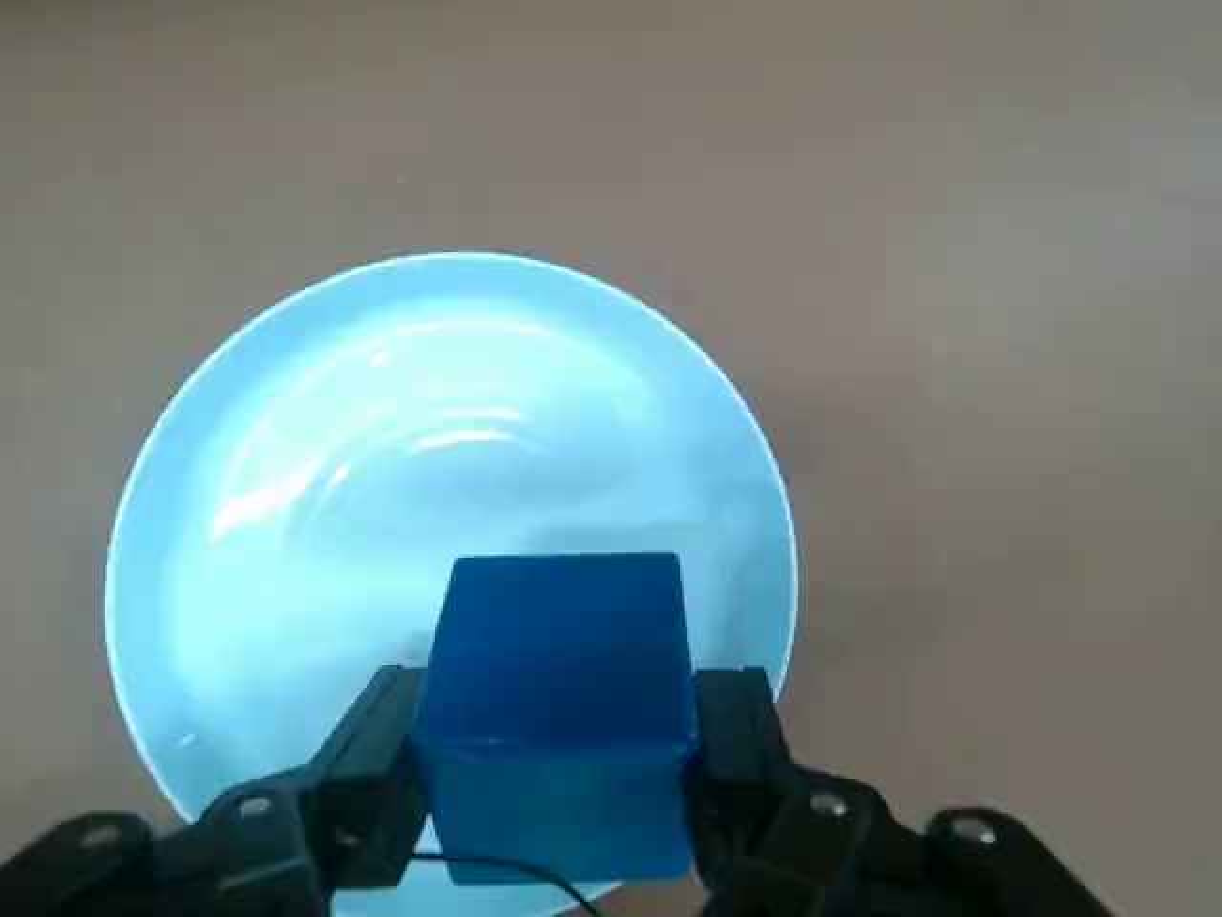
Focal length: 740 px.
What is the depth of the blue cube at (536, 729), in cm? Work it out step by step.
True span: about 4.4 cm
Edge pixels: (413, 733), (697, 724)
Apparent span = sqrt((697 - 413)^2 + (733 - 724)^2) = 284 px
Distance = focal length * true span / apparent span = 740 * 4.4 / 284 = 11.5 cm
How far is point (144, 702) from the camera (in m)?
0.189
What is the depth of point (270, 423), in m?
0.204
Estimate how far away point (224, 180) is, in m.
0.210
